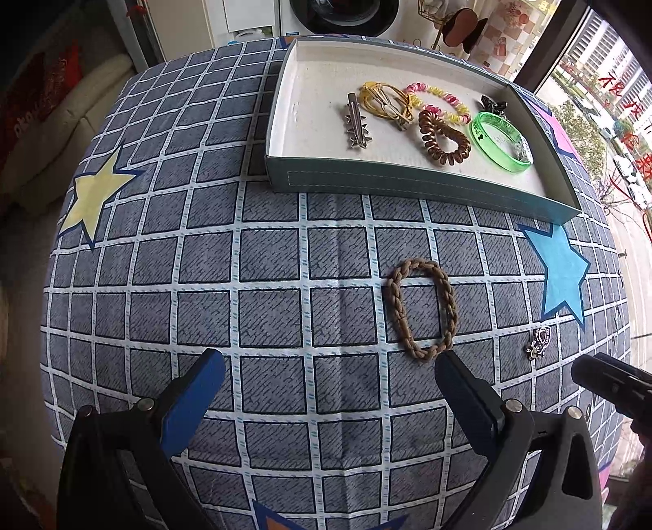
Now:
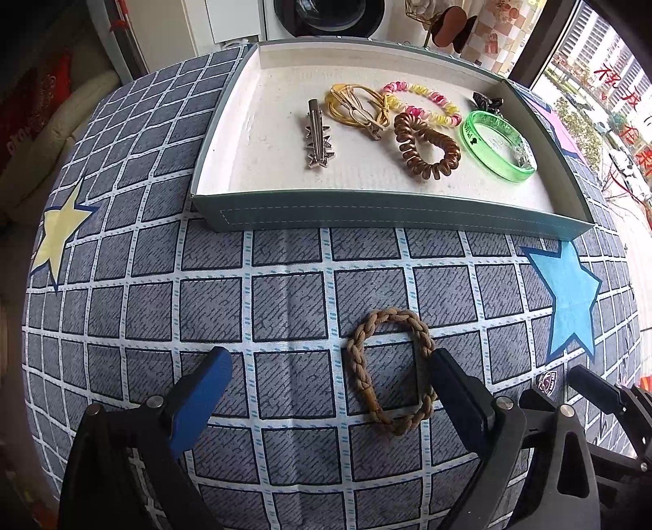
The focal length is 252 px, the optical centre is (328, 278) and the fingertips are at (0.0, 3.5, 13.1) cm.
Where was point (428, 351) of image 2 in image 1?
[449, 295]
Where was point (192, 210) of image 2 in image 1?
[249, 174]
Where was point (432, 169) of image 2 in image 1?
[448, 157]
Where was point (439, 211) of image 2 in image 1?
[453, 187]
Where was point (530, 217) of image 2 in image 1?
[524, 198]
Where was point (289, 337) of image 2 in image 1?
[339, 276]
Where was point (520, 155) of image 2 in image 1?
[519, 151]
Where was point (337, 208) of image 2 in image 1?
[377, 177]
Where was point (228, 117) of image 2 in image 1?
[281, 100]
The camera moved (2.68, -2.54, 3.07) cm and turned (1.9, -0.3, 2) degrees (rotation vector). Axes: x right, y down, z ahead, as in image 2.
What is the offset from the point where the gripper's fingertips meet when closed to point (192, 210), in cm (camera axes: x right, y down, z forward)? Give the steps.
Same point in image 1: (249, 174)
Lens distortion: too large to triangulate
Estimated depth ≈ 13.8 cm
Right of the camera ≈ -8.6 cm
Down from the camera ≈ -4.3 cm
From the fingertips = (right, down, depth) - fingertips = (-8.6, -4.3, 13.8) - (0.0, 3.5, 13.1) = (-8.6, -7.8, 0.7) cm
If I closed now, would that point be between the fingertips? no
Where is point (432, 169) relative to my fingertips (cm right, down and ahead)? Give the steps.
Same point in image 1: (448, 157)
Lens distortion: too large to triangulate
Estimated depth ≈ 13.6 cm
Right of the camera ≈ 6.4 cm
Down from the camera ≈ -6.8 cm
From the fingertips = (right, down, depth) - fingertips = (6.4, -6.8, 13.6) - (0.0, 3.5, 13.1) = (6.4, -10.3, 0.5) cm
If I closed now, would that point be between the fingertips? no
